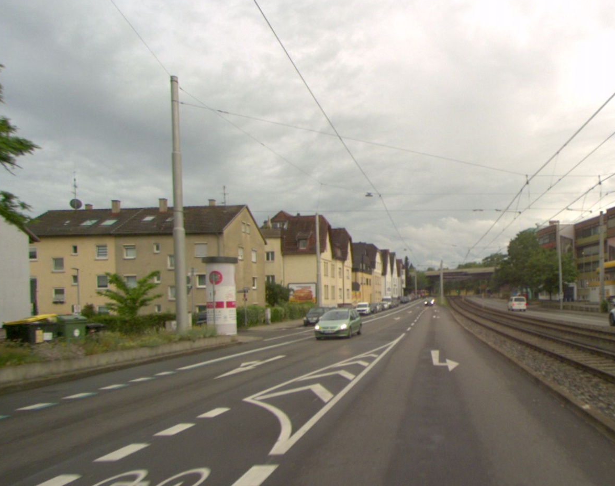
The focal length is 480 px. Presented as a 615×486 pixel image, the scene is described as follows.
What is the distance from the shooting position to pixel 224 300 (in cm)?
2498

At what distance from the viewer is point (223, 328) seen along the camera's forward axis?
24.8m

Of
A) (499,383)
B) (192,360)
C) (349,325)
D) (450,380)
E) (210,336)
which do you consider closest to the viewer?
(499,383)

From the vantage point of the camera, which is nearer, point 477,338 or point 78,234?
point 477,338

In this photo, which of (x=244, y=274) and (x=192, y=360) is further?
(x=244, y=274)

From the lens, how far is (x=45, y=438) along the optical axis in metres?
7.60

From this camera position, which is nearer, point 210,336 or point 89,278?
point 210,336

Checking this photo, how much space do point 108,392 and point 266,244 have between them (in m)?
41.9

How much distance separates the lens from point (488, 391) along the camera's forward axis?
26.8 ft

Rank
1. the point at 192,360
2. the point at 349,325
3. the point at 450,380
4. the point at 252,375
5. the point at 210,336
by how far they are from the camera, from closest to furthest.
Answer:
the point at 450,380
the point at 252,375
the point at 192,360
the point at 210,336
the point at 349,325

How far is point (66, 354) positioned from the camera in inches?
584

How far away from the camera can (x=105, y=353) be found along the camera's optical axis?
52.9ft

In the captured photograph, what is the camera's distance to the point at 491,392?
7.98 m

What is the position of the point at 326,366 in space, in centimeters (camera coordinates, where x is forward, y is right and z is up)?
(1341, 61, -347)

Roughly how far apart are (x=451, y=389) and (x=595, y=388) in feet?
10.1

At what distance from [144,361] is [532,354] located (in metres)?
12.7

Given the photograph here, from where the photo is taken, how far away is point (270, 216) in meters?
67.1

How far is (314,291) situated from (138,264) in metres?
23.4

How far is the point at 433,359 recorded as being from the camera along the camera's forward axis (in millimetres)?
13493

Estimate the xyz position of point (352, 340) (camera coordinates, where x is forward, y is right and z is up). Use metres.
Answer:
(23.04, 2.27, -4.74)

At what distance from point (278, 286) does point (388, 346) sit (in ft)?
117

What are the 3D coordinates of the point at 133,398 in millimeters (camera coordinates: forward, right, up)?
(10549, -3355, -3211)

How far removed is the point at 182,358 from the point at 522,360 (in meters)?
12.2
